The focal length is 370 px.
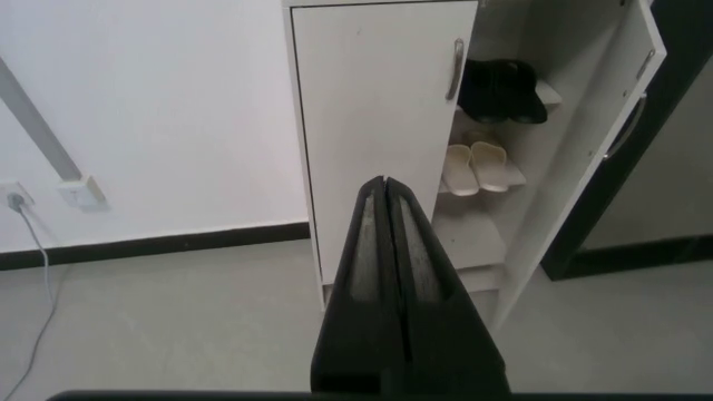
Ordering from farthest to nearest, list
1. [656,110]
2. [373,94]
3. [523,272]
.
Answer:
[523,272] → [656,110] → [373,94]

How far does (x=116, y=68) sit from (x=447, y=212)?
75.3 centimetres

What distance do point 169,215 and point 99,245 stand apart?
21.0 centimetres

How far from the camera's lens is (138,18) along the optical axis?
594 millimetres

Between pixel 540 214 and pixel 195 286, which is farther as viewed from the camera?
pixel 195 286

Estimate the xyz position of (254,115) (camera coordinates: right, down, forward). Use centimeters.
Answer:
(-20.1, -18.3, 73.7)

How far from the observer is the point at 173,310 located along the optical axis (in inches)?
34.00

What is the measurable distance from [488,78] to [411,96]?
0.669 ft

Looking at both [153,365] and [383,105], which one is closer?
[383,105]

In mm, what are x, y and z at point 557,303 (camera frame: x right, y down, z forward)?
(493, 237, 878)

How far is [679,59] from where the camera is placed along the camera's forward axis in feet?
1.804

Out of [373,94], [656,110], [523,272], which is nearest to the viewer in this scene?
[373,94]

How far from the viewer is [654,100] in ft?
1.932

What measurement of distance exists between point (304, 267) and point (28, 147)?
627mm

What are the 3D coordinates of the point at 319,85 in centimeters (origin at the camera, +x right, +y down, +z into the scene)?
(-4.3, -14.8, 44.7)

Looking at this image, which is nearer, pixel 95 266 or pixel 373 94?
pixel 373 94

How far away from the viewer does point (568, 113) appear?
58.6 cm

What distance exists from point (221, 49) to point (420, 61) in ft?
1.258

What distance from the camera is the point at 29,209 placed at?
0.828m

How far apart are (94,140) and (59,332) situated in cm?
46.1

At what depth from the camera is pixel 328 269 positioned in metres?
0.716

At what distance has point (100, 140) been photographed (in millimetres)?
732

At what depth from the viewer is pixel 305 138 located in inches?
19.57
